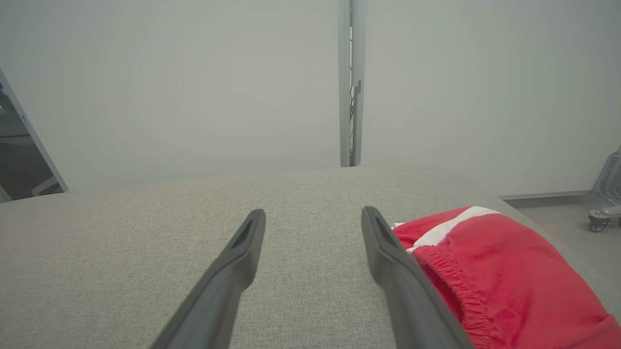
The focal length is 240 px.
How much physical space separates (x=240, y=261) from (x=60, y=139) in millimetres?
1000

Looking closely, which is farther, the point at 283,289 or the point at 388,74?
the point at 388,74

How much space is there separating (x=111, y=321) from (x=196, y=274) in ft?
0.248

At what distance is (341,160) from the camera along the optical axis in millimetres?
754

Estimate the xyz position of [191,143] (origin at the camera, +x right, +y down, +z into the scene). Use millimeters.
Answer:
(-360, -93, 727)

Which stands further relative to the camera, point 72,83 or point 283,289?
point 72,83

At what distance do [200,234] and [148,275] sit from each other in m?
0.063

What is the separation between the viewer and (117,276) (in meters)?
0.243

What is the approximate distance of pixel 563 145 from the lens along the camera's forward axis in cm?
70.4

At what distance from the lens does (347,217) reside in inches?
10.60

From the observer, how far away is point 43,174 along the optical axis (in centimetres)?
100.6

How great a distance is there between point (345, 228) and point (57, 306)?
29.5 cm

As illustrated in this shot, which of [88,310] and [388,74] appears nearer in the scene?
[88,310]

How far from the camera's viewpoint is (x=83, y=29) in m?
0.580

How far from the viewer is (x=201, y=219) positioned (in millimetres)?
312

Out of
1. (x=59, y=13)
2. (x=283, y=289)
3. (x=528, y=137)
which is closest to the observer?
(x=283, y=289)

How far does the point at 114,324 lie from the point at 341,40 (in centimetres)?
66.2

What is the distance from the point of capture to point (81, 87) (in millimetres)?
645

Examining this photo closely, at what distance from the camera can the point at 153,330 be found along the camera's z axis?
0.188m

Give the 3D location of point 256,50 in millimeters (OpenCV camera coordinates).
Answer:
(-137, -315, 610)

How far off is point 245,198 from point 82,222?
0.851 feet

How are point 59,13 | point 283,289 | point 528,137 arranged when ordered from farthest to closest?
point 528,137 > point 59,13 > point 283,289

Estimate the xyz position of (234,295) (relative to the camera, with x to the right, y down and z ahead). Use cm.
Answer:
(-2.2, 3.6, 7.0)
